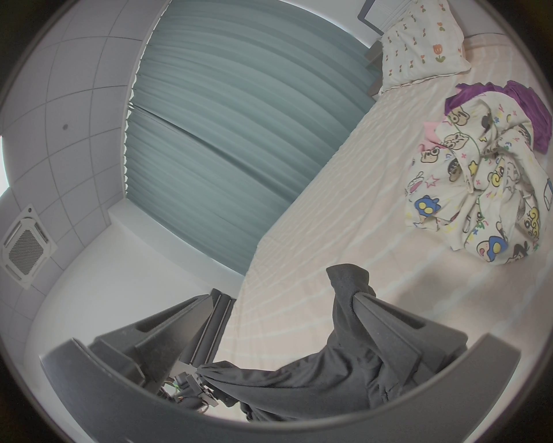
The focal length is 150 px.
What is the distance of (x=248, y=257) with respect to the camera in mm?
2320

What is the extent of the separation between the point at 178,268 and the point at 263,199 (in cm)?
180.1

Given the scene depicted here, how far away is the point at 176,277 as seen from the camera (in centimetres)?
219.0

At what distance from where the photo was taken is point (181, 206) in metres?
1.967

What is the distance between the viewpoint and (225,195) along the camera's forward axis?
173.8cm

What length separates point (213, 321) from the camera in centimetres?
188.5

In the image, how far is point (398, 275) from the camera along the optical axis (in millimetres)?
210

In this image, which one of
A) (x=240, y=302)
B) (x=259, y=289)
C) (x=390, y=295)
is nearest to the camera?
(x=390, y=295)

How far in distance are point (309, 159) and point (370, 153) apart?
883mm

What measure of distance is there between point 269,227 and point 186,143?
1.413 meters

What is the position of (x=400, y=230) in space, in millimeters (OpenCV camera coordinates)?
(256, 19, 252)

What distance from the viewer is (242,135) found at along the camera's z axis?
130.2 cm

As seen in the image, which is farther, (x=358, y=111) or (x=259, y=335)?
(x=358, y=111)

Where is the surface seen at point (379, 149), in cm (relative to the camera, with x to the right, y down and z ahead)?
(39.1, -27.0, 45.9)

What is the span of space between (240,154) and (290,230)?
1.000m

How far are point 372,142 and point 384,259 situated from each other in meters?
0.543

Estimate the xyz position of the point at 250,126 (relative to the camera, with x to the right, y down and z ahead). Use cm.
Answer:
(-23.5, -88.7, 124.0)

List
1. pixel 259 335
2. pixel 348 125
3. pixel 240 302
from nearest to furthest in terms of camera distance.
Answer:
1. pixel 259 335
2. pixel 240 302
3. pixel 348 125

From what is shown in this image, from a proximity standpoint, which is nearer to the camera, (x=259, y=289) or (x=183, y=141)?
(x=259, y=289)

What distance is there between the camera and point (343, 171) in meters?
0.680

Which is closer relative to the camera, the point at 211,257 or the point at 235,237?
the point at 235,237

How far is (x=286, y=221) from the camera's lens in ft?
3.598

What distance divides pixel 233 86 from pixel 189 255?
2.462 m
